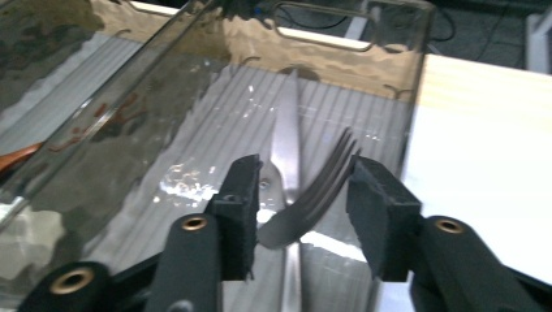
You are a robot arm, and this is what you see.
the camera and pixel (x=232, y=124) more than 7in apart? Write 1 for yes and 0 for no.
1
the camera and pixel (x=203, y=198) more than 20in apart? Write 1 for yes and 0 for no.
0
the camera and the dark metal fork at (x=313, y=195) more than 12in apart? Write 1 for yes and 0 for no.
0
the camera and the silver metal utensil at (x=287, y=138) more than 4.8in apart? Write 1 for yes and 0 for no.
1
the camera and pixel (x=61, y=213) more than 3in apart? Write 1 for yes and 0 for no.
1
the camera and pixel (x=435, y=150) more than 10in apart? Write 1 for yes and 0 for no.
0
